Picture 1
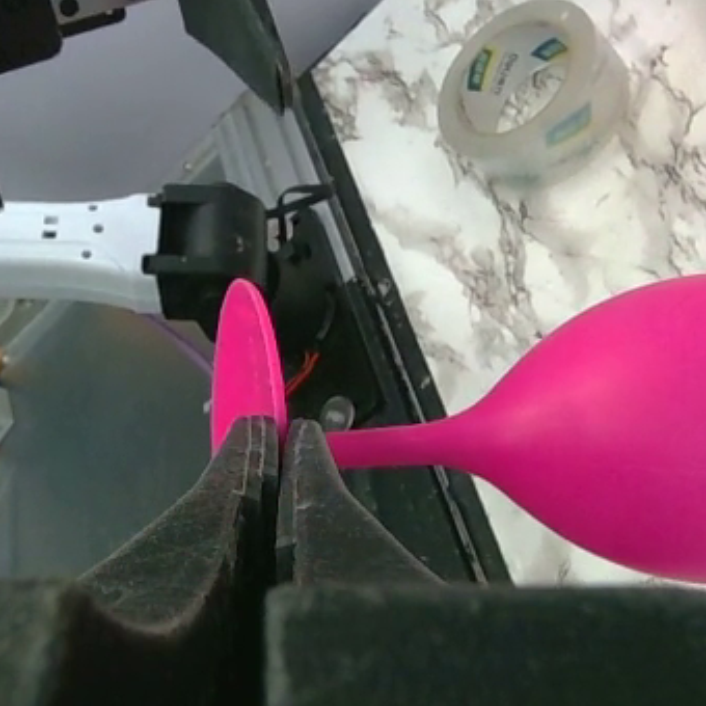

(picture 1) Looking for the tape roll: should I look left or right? right
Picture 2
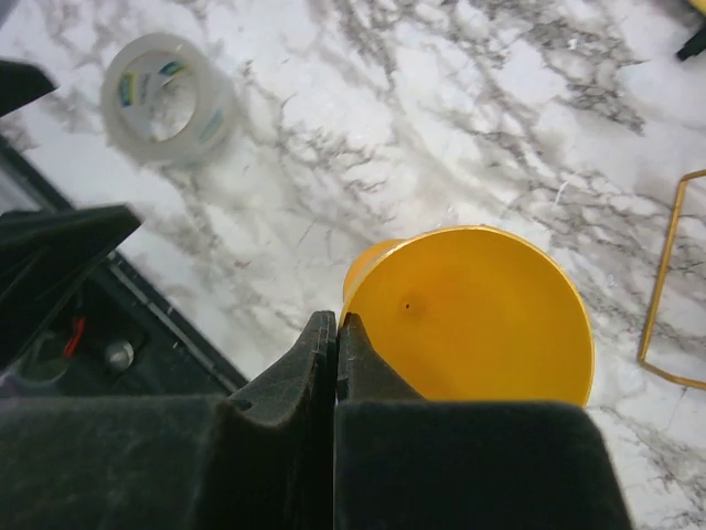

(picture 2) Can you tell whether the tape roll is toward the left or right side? left
